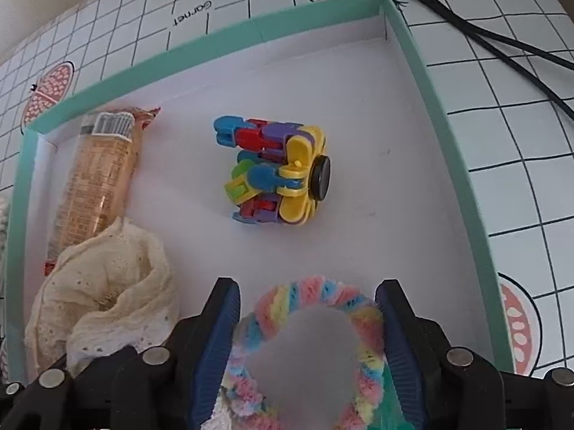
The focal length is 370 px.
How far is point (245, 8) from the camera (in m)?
0.210
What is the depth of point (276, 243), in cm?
14.9
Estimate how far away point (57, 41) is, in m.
0.266
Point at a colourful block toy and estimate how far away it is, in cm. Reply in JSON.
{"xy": [282, 170], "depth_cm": 11.9}
